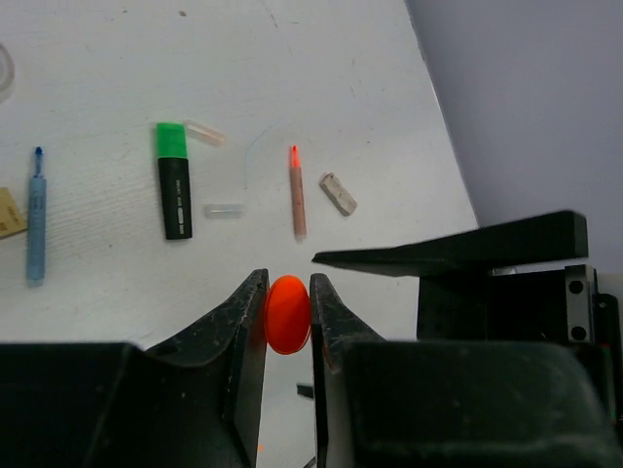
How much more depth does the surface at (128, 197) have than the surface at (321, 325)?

The surface at (128, 197) sits 23.8 cm further back.

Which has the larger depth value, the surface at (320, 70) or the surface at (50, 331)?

The surface at (320, 70) is more distant.

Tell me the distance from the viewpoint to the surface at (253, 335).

The camera is 9.6 cm from the surface at (253, 335).

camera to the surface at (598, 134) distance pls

It's roughly 53.6 cm from the lens.

